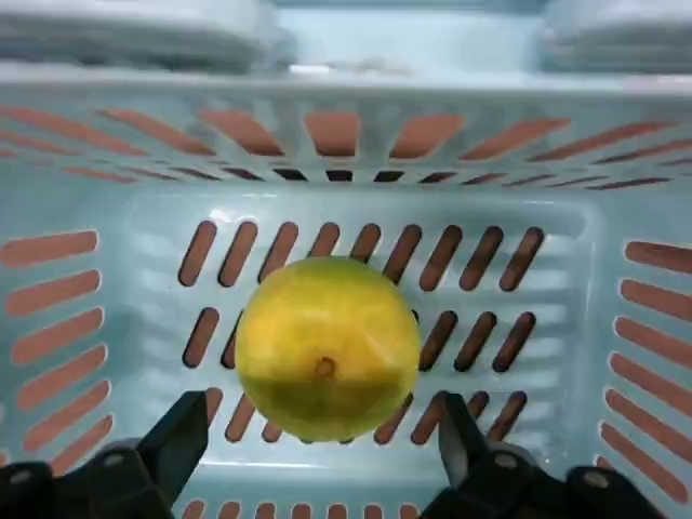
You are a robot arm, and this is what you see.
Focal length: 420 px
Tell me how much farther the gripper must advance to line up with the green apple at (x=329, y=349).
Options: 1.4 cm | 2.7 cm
1.4 cm

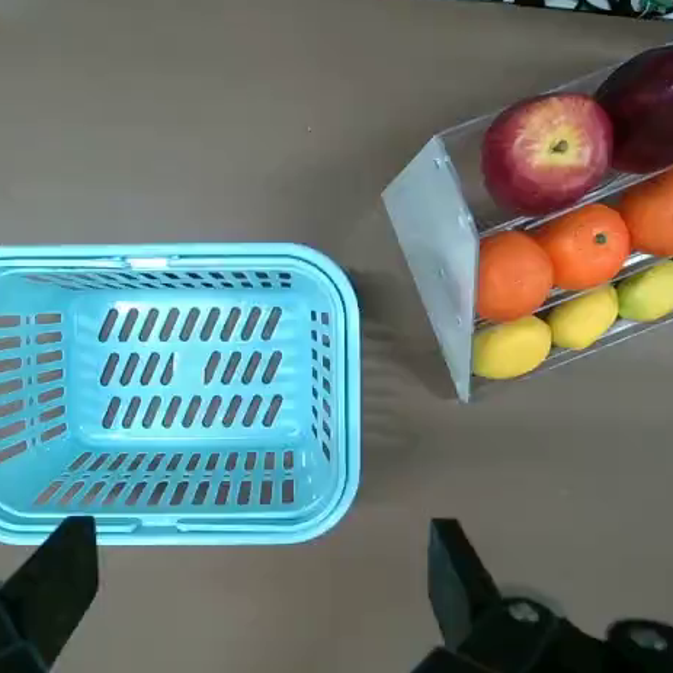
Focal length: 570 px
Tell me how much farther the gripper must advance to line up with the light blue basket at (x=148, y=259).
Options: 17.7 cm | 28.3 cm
28.3 cm

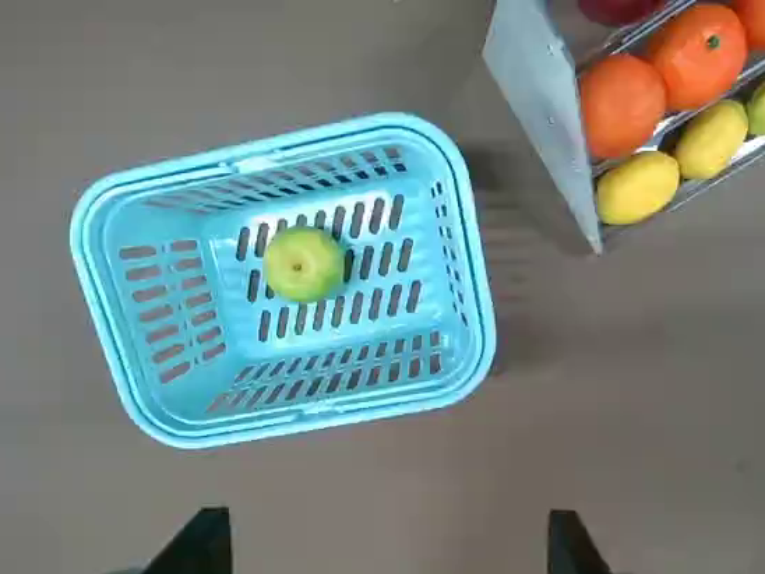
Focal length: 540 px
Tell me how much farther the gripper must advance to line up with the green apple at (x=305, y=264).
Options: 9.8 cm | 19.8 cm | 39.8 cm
39.8 cm

